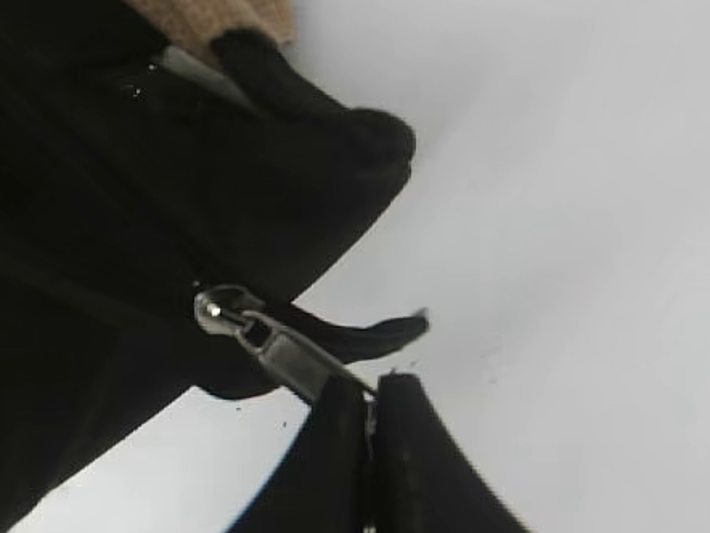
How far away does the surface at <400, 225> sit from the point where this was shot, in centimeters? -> around 31.6cm
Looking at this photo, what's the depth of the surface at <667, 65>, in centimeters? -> around 32.1cm
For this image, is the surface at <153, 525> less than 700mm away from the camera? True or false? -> true
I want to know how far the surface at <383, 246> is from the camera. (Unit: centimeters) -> around 31.7cm
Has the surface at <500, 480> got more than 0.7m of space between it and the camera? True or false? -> false
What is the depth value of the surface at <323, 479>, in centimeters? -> around 8.8cm
